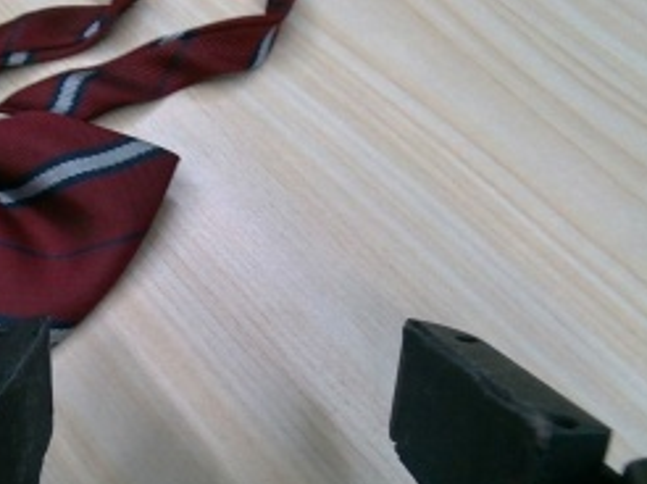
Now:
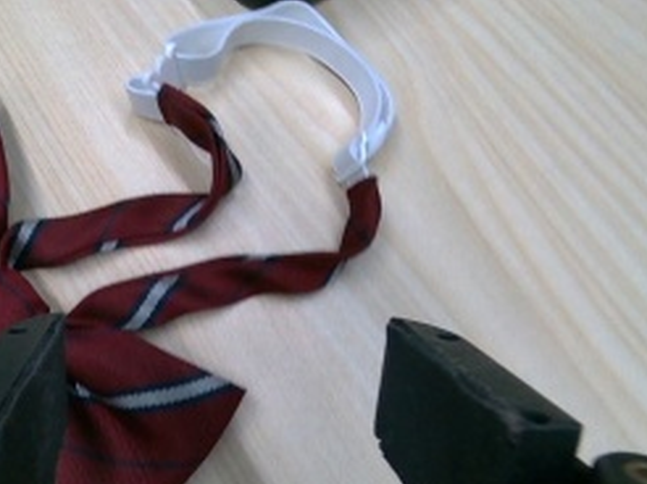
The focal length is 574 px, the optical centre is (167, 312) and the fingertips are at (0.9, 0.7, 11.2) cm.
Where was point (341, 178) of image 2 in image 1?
out of view
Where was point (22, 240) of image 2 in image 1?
out of view
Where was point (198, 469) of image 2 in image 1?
[141, 249]
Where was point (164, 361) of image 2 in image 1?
[85, 129]
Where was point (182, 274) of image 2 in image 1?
[98, 70]
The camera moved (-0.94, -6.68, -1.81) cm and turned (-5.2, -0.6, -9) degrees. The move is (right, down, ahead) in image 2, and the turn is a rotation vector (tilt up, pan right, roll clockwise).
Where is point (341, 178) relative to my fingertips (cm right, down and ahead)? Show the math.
Match in image 1: out of view, so can't triangulate
Depth: about 17.1 cm
Right of the camera = (x - centre x) * depth / focal length = (341 - 167) * 17.1 / 574 = 5.2 cm
Down from the camera = (y - centre y) * depth / focal length = (178 - 312) * 17.1 / 574 = -4.0 cm
Offset = (right, down, depth) - fingertips = (5.2, -4.0, 17.1) - (0.9, 0.7, 11.2) = (4.3, -4.7, 5.9) cm
Between the fingers? no
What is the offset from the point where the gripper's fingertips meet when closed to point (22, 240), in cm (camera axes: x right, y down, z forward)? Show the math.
Match in image 1: out of view, so can't triangulate
Depth: about 15.6 cm
Right of the camera = (x - centre x) * depth / focal length = (22 - 167) * 15.6 / 574 = -3.9 cm
Down from the camera = (y - centre y) * depth / focal length = (240 - 312) * 15.6 / 574 = -2.0 cm
Offset = (right, down, depth) - fingertips = (-3.9, -2.0, 15.6) - (0.9, 0.7, 11.2) = (-4.8, -2.7, 4.4) cm
Between the fingers? no
